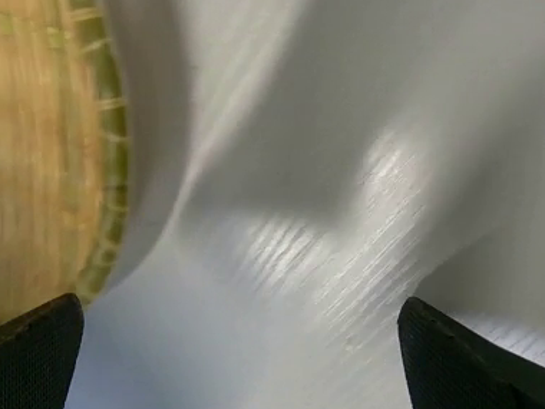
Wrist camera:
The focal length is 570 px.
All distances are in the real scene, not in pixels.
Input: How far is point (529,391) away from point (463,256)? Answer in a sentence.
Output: I get 2.3 inches.
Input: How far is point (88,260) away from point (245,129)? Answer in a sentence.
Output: I get 2.4 inches.
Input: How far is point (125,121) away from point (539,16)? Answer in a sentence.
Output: I get 3.8 inches.
